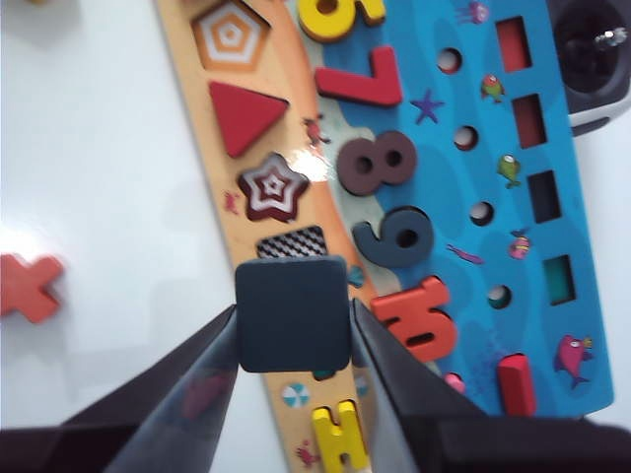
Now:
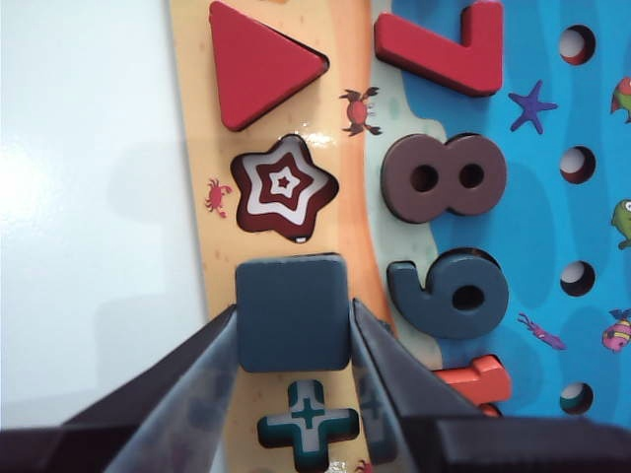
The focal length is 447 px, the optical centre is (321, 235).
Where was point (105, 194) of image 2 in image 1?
[161, 213]
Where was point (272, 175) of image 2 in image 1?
[264, 182]
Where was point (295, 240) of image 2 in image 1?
[287, 222]
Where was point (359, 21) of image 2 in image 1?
[303, 74]
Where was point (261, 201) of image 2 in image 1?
[260, 200]
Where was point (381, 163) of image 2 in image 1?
[334, 160]
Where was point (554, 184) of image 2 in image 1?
[452, 154]
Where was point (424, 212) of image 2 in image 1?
[368, 187]
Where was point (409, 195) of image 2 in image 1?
[356, 178]
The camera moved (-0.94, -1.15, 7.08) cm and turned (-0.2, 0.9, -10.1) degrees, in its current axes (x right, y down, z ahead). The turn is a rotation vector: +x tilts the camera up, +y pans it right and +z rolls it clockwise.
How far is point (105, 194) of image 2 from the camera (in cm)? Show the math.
Same point in image 1: (161, 213)
Lens distortion: small
With the camera's turn undone = (161, 213) rotated by (0.2, -0.9, 10.1) degrees = (160, 183)
Shift in x = 160 − 105 = 55 px
Pixels from centre = 160 − 321 = -161 px
Depth = (focal length × move right − pixels from centre × move ahead) / shift = (447 × (-0.94) − (-161) × 7.08) / 55 = (-420.18 − (-1139.88)) / 55 = 719.7 / 55 = 13.1 cm
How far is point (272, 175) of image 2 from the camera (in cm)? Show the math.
Same point in image 1: (264, 182)
Lens distortion: small
With the camera's turn undone = (264, 182) rotated by (0.2, -0.9, 10.1) degrees = (267, 171)
Shift in x = 267 − 272 = -5 px, too small to triangulate
Depth ≈ 14.3 cm
